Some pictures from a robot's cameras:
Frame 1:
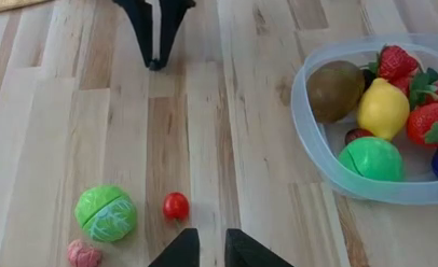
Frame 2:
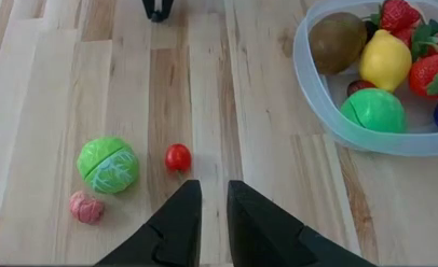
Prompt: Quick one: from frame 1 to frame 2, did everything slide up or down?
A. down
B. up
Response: B

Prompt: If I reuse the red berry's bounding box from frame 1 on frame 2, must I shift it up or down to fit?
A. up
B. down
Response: A

